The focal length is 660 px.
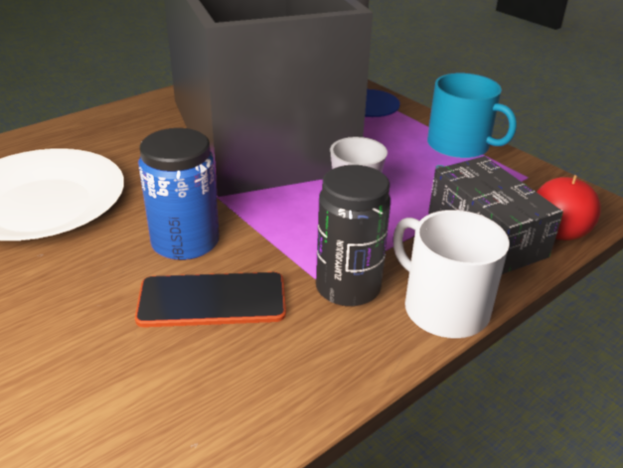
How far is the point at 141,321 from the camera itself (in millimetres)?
652

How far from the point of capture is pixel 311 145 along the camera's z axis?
852mm

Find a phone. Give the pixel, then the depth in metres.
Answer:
(211, 299), 0.680 metres

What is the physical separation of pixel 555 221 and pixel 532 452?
32.75 inches

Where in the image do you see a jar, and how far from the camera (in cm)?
[352, 234], 62.5 cm

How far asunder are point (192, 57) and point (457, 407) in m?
1.006

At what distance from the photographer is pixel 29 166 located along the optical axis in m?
0.872

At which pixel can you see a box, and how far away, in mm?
[499, 205], 728 mm

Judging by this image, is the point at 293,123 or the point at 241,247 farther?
the point at 293,123

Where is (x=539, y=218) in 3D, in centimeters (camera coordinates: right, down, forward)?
(24.5, -1.7, 71.0)

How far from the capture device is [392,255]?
2.493 feet

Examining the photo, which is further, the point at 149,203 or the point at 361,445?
the point at 361,445

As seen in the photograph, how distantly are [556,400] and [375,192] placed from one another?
3.593 feet

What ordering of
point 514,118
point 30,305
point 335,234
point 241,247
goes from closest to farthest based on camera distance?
point 335,234 → point 30,305 → point 241,247 → point 514,118

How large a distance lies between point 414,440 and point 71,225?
92.0 centimetres

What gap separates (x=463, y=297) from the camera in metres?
0.624

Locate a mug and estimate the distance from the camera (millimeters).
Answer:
(466, 117), 909 millimeters

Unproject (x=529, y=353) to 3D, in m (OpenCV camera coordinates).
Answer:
(0.533, 0.292, 1.612)

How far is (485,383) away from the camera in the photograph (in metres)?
1.533

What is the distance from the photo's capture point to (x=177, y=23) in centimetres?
89.8

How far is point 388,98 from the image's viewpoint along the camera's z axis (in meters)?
1.092
